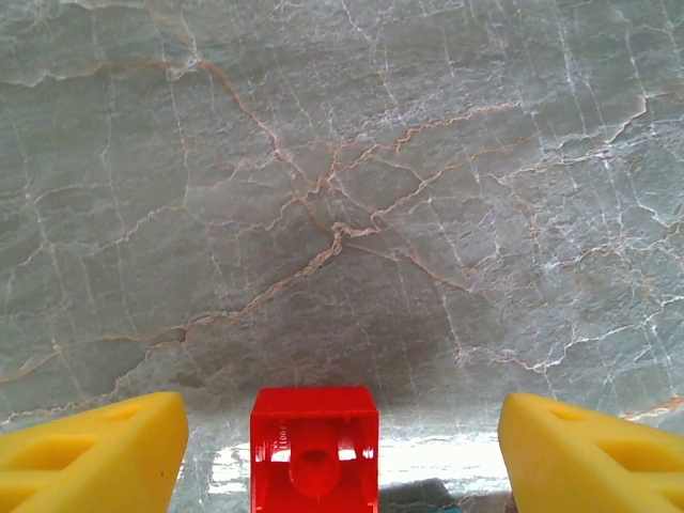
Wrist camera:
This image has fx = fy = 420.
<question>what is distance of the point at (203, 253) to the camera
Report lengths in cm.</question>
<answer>About 12.4cm.</answer>
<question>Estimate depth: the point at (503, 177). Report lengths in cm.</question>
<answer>About 12.9cm.</answer>
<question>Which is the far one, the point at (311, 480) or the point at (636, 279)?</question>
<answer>The point at (636, 279).</answer>
